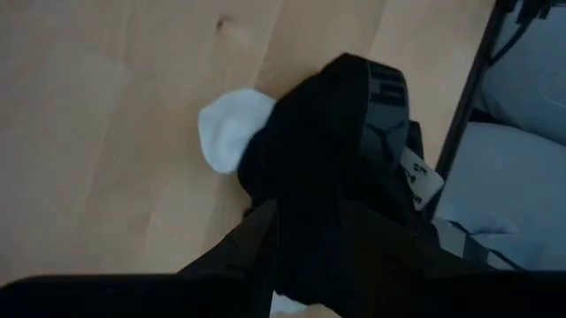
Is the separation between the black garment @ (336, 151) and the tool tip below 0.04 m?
No
